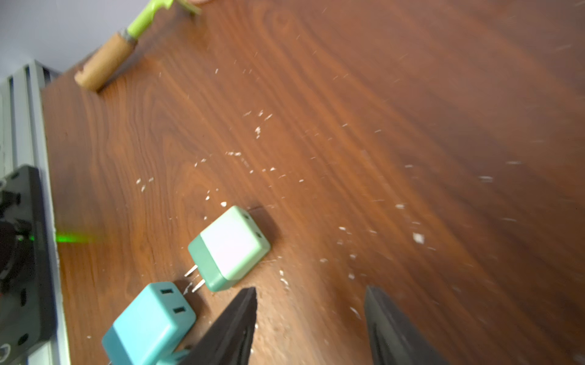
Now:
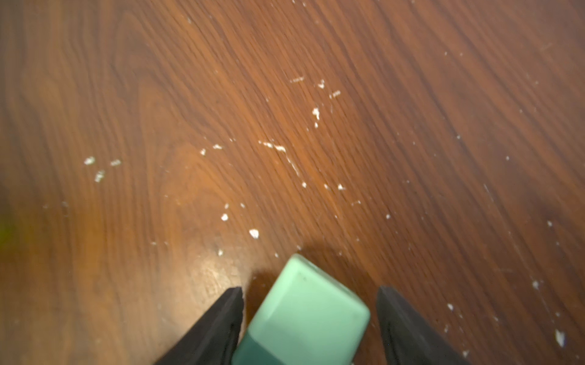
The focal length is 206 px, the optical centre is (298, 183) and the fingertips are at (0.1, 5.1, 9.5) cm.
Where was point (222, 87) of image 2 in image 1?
[206, 127]
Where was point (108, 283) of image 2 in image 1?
[147, 243]
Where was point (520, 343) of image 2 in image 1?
[390, 245]
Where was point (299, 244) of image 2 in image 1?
[248, 205]
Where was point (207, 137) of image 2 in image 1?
[197, 156]
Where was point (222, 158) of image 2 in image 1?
[206, 166]
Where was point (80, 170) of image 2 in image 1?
[134, 186]
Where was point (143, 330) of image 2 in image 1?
[165, 266]
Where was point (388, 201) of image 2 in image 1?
[301, 171]
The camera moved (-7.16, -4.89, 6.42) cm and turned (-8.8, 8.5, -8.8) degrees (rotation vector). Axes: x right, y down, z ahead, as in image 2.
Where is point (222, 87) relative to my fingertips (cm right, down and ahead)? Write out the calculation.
Same point in image 1: (206, 127)
Lens distortion: small
Without the rotation = (206, 127) rotated by (8.8, -8.5, 8.8) degrees = (173, 66)
Shift in x = 173 - 222 = -49 px
Pixels from centre = 173 - 298 = -125 px
Depth = (focal length · move right - pixels from centre · move ahead) / shift = (206 · (-7.16) - (-125) · 6.42) / (-49) = (-1474.96 - (-802.5)) / (-49) = -672.46 / (-49) = 13.7 cm
Right of the camera ≈ -5.0 cm
Down from the camera ≈ -5.9 cm
From the fingertips = (right, down, depth) - fingertips = (-5.0, -5.9, 13.7) - (0.1, 5.1, 9.5) = (-5.1, -11.0, 4.2) cm
Between the fingers? no
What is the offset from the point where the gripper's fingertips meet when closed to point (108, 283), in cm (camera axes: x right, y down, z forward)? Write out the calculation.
Same point in image 1: (147, 243)
Lens distortion: small
Without the rotation = (147, 243) rotated by (8.8, -8.5, 8.8) degrees = (93, 187)
Shift in y = 187 - 283 = -96 px
Pixels from centre = 187 - 183 = 4 px
Depth = (focal length · move down - pixels from centre · move ahead) / shift = (206 · (-4.89) - 4 · 6.42) / (-96) = (-1007.34 - 25.68) / (-96) = -1033.02 / (-96) = 10.8 cm
Right of the camera ≈ -10.0 cm
Down from the camera ≈ 4.9 cm
From the fingertips = (right, down, depth) - fingertips = (-10.0, 4.9, 10.8) - (0.1, 5.1, 9.5) = (-10.1, -0.2, 1.3) cm
Between the fingers? no
